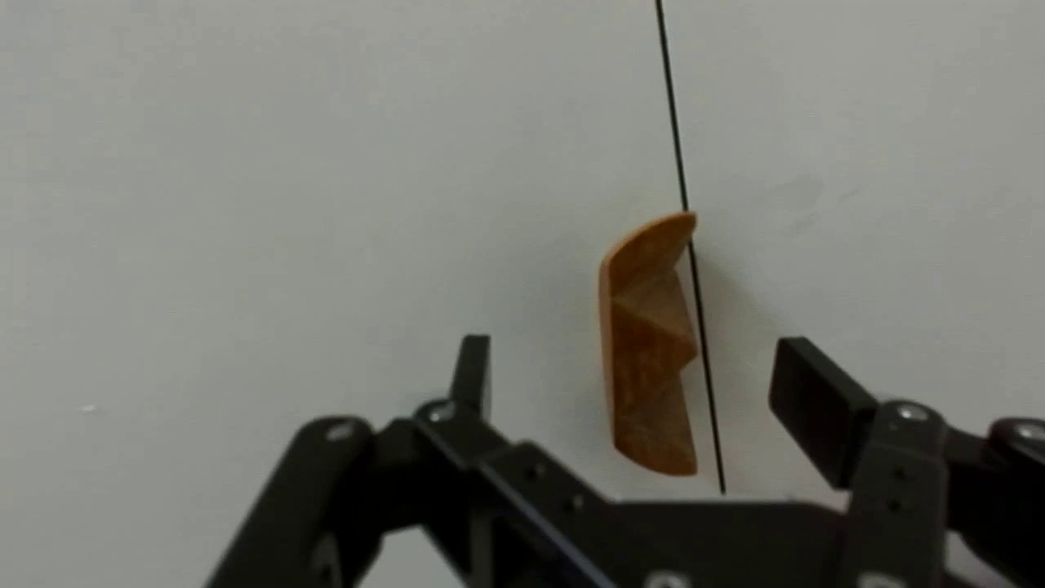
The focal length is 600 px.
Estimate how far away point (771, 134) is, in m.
0.167
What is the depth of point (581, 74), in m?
0.162
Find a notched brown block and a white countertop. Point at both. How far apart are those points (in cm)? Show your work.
Notched brown block: pixel (648, 351), depth ≈ 15.9 cm
White countertop: pixel (246, 204), depth ≈ 17.3 cm
Gap across the image ≈ 12.1 cm
Depth gap = 17.3 - 15.9 = 1.4 cm
Straight-line distance = sqrt(gap across the image^2 + depth gap^2) = sqrt(12.1^2 + 1.4^2) = 12.2 cm
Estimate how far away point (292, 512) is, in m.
0.090
